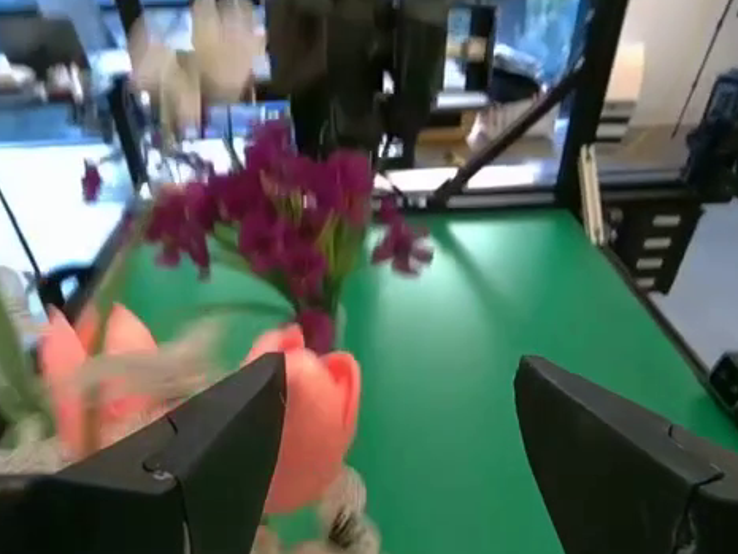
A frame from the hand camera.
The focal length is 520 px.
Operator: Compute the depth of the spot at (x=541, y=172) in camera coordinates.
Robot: 37 inches
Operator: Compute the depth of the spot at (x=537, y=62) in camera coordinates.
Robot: 134 inches
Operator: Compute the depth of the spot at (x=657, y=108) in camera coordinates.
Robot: 125 inches
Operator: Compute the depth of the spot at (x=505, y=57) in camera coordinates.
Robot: 130 inches
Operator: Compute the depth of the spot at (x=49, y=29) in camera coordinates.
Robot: 79 inches
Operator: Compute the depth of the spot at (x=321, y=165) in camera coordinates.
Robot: 11 inches
